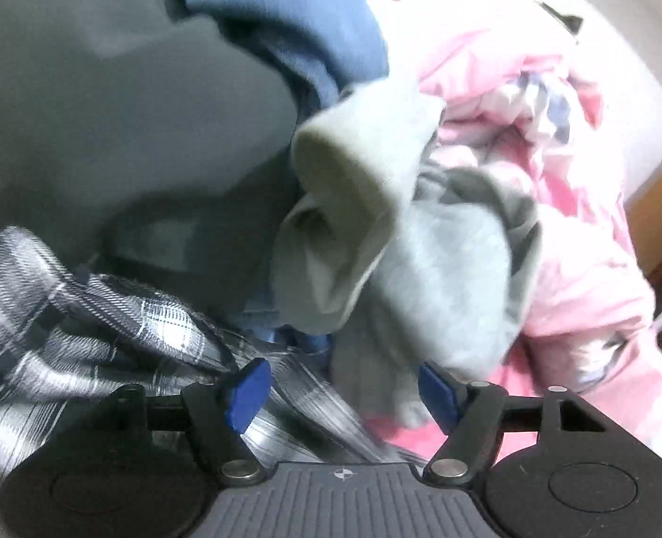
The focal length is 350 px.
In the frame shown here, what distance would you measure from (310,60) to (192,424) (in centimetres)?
16.1

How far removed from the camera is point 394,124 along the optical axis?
134mm

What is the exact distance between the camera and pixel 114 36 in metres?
0.092

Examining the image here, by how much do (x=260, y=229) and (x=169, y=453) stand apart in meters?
0.118

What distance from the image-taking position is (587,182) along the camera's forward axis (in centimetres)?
50.3

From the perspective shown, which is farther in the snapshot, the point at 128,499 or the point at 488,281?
the point at 488,281

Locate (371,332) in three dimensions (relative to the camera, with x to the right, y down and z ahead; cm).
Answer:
(2.8, 4.3, 24.1)

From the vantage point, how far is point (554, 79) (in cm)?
41.8

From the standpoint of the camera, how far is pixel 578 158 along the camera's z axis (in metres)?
0.487

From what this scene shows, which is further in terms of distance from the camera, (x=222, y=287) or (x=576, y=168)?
(x=576, y=168)

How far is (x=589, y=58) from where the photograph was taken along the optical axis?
1.479 metres

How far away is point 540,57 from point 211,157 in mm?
545

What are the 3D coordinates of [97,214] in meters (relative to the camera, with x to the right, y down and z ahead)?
(-0.088, -0.021, 0.111)

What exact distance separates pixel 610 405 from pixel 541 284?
10.56 inches

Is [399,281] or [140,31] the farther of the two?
[399,281]

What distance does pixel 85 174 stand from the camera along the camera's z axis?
10.3cm

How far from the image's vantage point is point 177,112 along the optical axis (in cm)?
11.5

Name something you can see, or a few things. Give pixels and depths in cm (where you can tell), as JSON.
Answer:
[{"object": "plaid shirt", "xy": [75, 332]}, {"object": "pink quilt", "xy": [580, 238], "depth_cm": 41.0}, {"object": "dark grey garment", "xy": [108, 115], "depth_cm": 10.0}, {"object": "grey sweater", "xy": [419, 238], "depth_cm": 24.5}]
